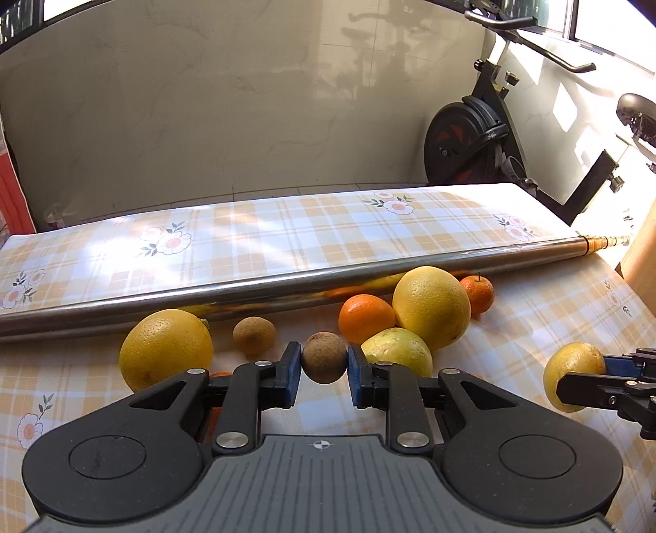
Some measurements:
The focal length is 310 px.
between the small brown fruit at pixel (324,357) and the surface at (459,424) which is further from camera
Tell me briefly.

Probably the small brown fruit at pixel (324,357).

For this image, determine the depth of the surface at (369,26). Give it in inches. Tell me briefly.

37.4 inches or so.

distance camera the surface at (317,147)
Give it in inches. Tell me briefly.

I'd estimate 50.7 inches.

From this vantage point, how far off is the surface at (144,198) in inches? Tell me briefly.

The camera is 46.8 inches from the surface at (144,198).

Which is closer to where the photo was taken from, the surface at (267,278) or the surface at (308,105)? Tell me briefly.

Should be the surface at (267,278).

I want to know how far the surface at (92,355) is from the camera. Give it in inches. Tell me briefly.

It's roughly 7.2 inches from the lens.

